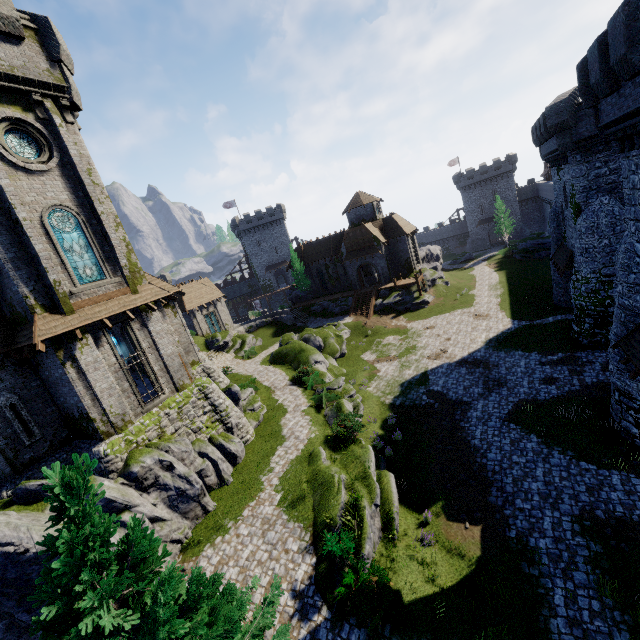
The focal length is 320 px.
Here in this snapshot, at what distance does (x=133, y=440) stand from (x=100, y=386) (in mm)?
3202

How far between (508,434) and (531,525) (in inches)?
224

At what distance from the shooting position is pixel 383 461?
18.0 meters

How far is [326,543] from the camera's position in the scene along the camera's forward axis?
1264 cm

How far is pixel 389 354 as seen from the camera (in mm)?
32875

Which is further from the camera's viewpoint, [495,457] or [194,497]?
[495,457]

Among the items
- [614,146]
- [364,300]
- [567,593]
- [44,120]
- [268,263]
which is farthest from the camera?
[268,263]

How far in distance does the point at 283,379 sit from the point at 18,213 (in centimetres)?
2036

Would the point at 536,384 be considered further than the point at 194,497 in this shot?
Yes

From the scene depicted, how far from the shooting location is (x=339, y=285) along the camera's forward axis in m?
54.1

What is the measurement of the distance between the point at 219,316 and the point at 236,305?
76.3 ft

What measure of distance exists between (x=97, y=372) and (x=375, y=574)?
1511 cm

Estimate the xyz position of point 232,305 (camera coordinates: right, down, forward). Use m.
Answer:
(-19.19, -3.18, 70.19)

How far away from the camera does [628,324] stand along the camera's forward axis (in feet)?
46.6

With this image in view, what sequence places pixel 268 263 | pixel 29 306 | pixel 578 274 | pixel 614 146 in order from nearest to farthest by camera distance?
pixel 29 306 → pixel 614 146 → pixel 578 274 → pixel 268 263

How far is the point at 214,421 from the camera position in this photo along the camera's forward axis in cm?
2017

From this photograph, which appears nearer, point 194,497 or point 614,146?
point 194,497

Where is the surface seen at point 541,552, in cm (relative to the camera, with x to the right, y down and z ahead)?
(846, 888, 1223)

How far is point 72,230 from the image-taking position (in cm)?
1603

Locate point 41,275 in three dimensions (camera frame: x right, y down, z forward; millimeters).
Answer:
(-12837, -2051, 14750)

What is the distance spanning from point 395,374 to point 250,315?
36.2 meters

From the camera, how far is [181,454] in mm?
17000

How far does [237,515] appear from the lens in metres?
15.7
